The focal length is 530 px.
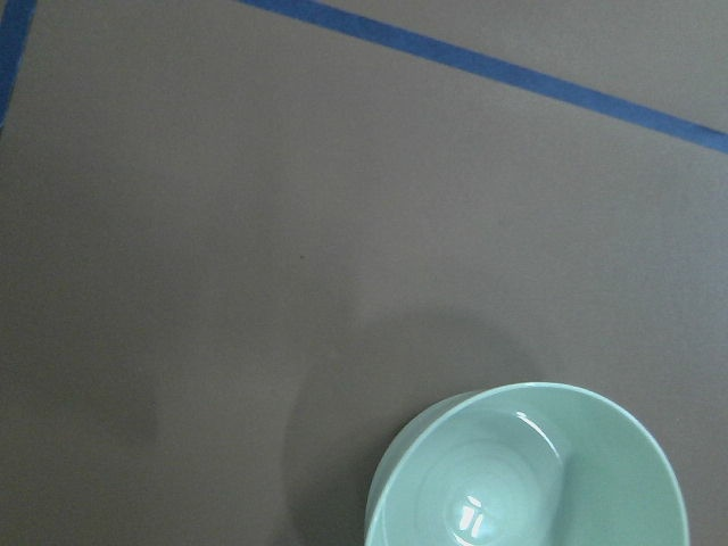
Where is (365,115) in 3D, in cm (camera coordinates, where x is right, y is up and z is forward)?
(0.0, 6.7, 21.9)

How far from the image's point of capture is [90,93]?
19.6cm

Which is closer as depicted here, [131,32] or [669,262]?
[131,32]

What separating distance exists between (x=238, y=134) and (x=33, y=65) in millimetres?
76

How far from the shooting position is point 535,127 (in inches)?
9.31

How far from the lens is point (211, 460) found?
0.654 ft

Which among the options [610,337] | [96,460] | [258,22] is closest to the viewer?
[96,460]

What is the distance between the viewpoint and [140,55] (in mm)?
201

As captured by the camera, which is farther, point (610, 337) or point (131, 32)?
point (610, 337)

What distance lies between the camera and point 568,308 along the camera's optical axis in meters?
0.236

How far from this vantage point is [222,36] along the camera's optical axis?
0.682 feet

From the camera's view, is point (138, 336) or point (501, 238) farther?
point (501, 238)

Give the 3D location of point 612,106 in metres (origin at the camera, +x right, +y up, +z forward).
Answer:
(0.115, 0.079, 0.245)

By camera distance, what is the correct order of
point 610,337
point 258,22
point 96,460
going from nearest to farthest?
point 96,460
point 258,22
point 610,337

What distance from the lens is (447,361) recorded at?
0.222 metres

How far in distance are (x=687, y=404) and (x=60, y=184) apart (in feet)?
0.929

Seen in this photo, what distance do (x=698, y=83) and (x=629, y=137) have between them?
5.0 cm

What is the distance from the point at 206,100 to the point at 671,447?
25.4 centimetres

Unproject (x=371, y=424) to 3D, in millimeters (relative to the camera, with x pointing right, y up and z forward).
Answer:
(3, -60, 214)

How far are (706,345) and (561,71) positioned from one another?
0.481ft

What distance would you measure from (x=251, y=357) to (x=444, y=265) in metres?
0.087

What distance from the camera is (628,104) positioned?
247 millimetres

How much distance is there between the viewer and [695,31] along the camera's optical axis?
259mm
